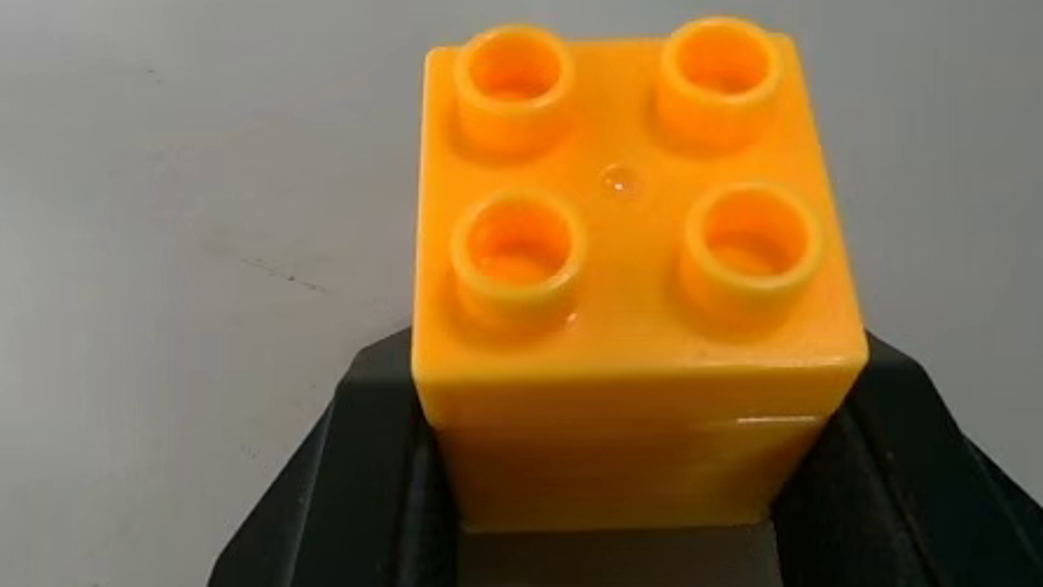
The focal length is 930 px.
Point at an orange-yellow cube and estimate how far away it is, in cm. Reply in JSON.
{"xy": [639, 330], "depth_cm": 6.8}
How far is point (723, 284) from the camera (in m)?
0.065
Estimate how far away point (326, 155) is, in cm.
11.4
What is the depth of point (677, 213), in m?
0.073
